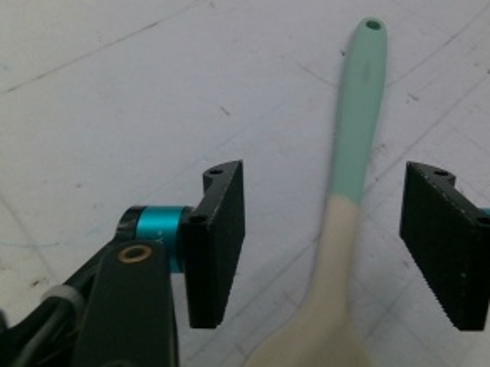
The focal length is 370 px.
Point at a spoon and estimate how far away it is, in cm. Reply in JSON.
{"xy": [314, 344], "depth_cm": 10.4}
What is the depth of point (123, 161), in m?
0.130
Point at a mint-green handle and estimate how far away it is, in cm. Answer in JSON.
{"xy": [366, 56], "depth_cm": 17.0}
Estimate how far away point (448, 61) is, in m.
0.175
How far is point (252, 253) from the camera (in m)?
0.117
